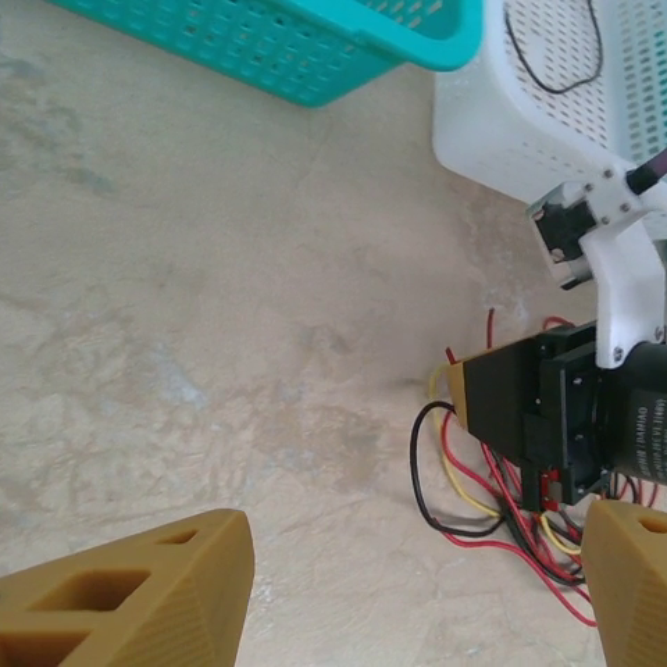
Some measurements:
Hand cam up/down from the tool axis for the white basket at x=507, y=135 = up
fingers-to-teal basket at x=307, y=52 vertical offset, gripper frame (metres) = up 0.08
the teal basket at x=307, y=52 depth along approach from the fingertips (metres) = 0.21
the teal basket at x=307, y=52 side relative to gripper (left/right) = left
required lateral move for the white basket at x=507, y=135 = right
